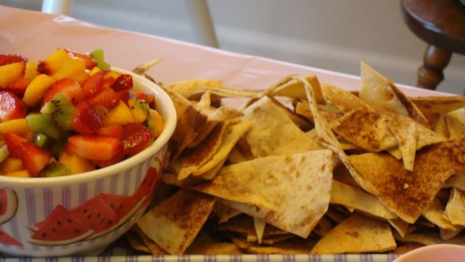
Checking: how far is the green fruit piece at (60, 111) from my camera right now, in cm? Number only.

51.0

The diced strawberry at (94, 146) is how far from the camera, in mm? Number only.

502

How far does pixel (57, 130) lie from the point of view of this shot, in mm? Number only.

512

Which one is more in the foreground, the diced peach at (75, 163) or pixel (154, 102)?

diced peach at (75, 163)

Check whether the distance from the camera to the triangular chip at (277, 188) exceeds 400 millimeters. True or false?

true

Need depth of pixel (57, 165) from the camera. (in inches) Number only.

19.8

